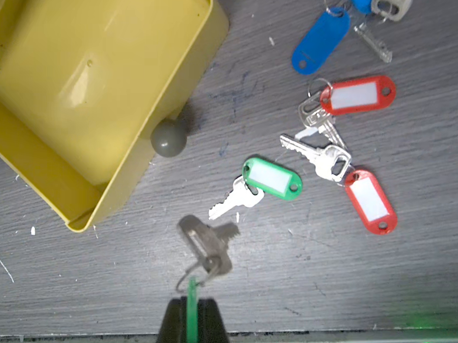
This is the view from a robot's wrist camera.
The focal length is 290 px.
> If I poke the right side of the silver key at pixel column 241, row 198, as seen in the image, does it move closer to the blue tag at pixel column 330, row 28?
no
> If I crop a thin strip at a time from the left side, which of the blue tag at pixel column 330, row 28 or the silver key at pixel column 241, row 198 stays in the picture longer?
the blue tag
